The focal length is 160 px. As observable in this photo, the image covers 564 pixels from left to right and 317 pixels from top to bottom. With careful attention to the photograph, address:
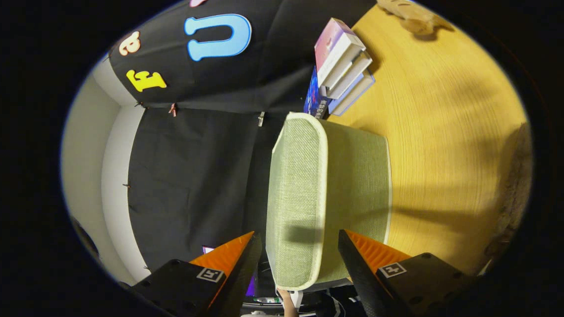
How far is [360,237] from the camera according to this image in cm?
11.0

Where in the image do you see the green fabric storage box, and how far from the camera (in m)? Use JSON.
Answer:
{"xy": [325, 196], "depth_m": 0.169}

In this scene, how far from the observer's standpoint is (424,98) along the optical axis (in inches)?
6.00

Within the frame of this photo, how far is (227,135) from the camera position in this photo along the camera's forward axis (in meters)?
1.065

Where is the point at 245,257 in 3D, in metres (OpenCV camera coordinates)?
(-0.029, 0.079, 0.093)

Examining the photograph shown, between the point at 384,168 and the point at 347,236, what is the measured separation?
16.8cm

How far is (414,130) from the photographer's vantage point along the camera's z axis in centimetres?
18.1

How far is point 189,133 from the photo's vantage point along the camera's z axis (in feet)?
3.486

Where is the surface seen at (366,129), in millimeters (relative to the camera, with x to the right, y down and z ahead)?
(177, -74, 310)

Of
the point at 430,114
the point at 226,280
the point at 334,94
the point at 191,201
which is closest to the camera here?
the point at 226,280

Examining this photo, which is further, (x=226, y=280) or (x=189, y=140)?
(x=189, y=140)

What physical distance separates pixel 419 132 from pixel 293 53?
655 millimetres

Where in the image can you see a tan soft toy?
(409, 12)

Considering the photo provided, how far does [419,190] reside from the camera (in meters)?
0.163

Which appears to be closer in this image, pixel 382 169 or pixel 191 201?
pixel 382 169

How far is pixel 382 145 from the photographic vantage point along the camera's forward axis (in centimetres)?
23.9

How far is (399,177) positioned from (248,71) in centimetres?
85.0

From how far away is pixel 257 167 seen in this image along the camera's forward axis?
1037 millimetres

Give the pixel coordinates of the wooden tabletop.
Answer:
(449,146)

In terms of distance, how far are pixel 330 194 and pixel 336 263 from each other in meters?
0.116
